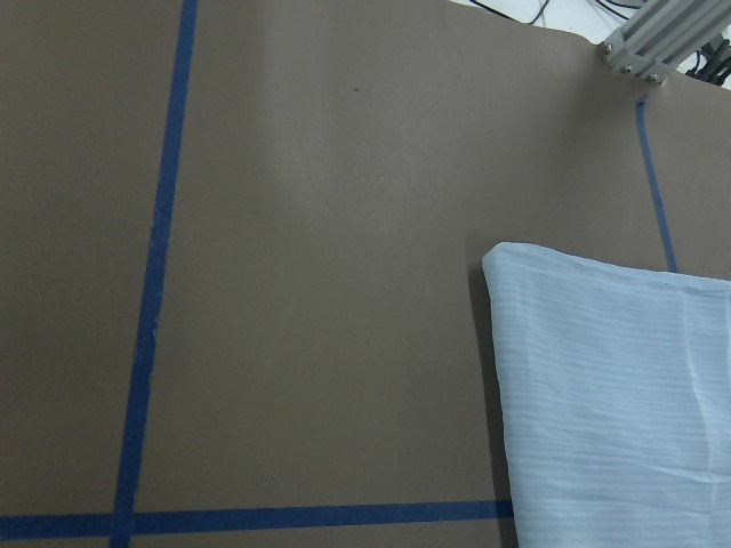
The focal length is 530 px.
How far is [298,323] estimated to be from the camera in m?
0.312

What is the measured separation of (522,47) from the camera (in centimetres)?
46.7

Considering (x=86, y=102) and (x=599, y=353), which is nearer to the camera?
(x=86, y=102)

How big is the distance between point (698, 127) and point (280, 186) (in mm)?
432

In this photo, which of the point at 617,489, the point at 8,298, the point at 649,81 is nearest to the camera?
the point at 8,298

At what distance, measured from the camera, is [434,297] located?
0.351m

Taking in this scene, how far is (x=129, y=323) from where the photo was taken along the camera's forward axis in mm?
280

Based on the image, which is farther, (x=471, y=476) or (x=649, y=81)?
(x=649, y=81)

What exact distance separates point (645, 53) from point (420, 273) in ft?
1.046

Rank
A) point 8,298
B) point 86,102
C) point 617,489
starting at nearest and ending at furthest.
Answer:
point 8,298
point 86,102
point 617,489

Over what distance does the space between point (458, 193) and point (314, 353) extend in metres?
0.163

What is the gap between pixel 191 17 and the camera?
35.8cm

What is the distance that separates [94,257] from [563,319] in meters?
0.307

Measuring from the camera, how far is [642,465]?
0.361 metres

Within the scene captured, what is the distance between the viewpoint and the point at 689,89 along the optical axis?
0.536 metres

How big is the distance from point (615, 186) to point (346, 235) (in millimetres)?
251

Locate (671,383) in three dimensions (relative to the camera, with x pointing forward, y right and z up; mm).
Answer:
(397, 228, -79)

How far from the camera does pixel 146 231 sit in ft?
0.983

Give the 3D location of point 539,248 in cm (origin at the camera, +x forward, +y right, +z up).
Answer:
(39.5, 12.9, 2.2)

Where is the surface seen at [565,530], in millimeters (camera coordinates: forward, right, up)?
(322, 121, -154)

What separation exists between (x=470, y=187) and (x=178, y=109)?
0.680 feet

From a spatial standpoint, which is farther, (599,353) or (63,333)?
(599,353)

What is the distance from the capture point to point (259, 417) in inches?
11.31
